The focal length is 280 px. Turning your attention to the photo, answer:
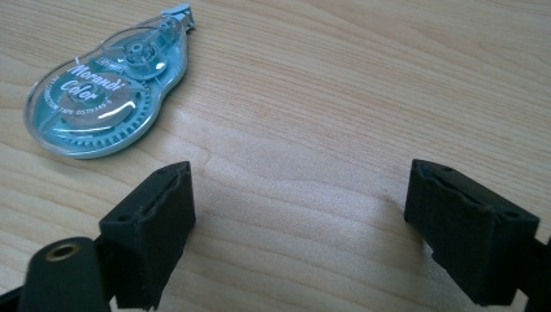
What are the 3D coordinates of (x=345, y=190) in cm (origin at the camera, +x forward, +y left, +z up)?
(11.0, -2.7, -1.3)

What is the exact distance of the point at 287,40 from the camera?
0.496ft

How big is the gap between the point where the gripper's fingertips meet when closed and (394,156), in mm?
41

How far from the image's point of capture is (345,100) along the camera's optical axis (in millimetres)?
131

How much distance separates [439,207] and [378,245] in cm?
3.3

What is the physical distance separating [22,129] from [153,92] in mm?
60

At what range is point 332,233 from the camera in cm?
10.2

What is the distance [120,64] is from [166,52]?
0.02 m

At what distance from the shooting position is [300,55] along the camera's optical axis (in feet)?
0.48

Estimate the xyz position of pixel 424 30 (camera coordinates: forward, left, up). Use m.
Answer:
(0.155, -0.083, 0.069)

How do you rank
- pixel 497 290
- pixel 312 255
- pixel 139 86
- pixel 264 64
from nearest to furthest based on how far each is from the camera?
pixel 497 290 → pixel 312 255 → pixel 139 86 → pixel 264 64

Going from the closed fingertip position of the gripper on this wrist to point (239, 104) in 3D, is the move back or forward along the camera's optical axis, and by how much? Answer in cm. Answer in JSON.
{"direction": "forward", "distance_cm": 1.8}

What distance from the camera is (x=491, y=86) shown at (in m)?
0.14

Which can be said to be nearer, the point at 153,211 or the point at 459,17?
the point at 153,211

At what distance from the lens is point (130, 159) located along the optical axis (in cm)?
11.7

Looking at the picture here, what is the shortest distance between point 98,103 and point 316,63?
100 mm

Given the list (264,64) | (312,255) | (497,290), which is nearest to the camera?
(497,290)

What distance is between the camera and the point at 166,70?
0.432 feet

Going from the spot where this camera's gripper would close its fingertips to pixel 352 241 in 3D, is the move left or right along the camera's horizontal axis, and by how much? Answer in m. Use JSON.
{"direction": "right", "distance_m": 0.019}

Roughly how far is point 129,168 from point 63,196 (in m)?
0.03

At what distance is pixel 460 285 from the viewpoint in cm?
6.8

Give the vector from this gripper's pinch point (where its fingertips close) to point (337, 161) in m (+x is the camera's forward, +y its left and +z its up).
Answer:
(0.003, -0.017, 0.004)

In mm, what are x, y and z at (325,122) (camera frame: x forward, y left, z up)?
(125, -22, 15)

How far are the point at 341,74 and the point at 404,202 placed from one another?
0.07 metres

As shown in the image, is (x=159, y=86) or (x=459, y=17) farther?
(x=459, y=17)

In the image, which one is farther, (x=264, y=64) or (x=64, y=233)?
(x=264, y=64)

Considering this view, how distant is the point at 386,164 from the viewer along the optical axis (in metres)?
0.12
